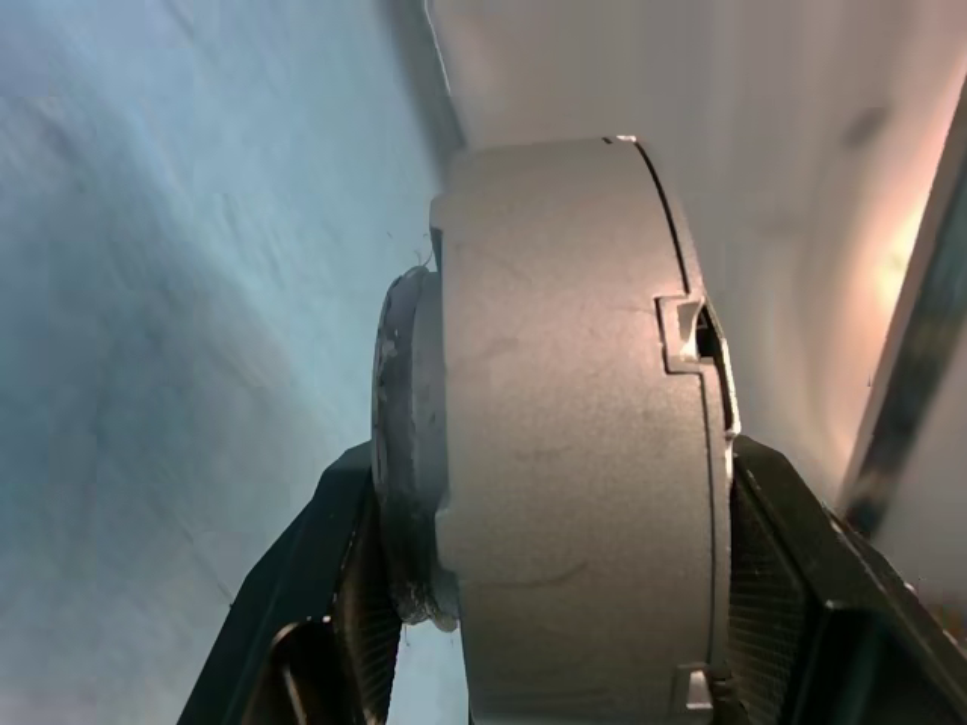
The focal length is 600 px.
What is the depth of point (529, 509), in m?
0.065
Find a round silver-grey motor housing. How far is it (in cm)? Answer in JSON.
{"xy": [555, 419], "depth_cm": 6.6}
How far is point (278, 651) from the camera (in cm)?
6.2
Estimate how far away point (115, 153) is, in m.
0.174
